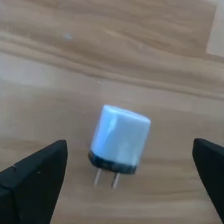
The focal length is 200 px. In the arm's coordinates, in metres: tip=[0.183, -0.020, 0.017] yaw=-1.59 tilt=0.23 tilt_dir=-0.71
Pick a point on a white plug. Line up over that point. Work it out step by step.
White plug: pixel (119, 144)
Going straight down, the gripper lands at: (130, 140)
Offset right in the image ≈ -0.007 m
Offset up in the image ≈ -0.002 m
Image right, in the arm's axes = (cos(yaw), sin(yaw)) = (cos(-1.59), sin(-1.59)) = (-0.019, -1.000)
Image up, in the arm's axes = (-sin(yaw), cos(yaw)) = (1.000, -0.019)
Move = offset right · image right + offset up · image up = -0.007 · (-0.019, -1.000) + (-0.002) · (1.000, -0.019) = (-0.002, 0.007) m
Target = tip + move = (0.183, -0.020) + (-0.002, 0.007) = (0.181, -0.013) m
Length of the move = √((-0.002)² + 0.007²) = 0.007 m
Lined up already (within 0.02 m)? 0.007 < 0.02, so yes
